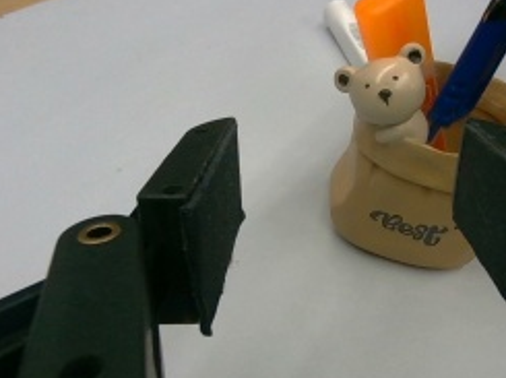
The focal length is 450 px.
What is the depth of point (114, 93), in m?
0.304
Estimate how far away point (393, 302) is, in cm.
21.0
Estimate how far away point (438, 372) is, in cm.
18.8
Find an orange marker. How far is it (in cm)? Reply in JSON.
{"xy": [393, 17], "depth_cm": 16.8}
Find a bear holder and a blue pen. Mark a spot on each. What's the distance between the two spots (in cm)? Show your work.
Bear holder: pixel (418, 199), depth ≈ 18.7 cm
Blue pen: pixel (471, 69), depth ≈ 17.3 cm
Difference across the image ≈ 5.4 cm
Depth difference = 18.7 − 17.3 = 1.4 cm
Total distance = √(difference across the image² + depth difference²) = √(5.4² + 1.4²) = 5.6 cm
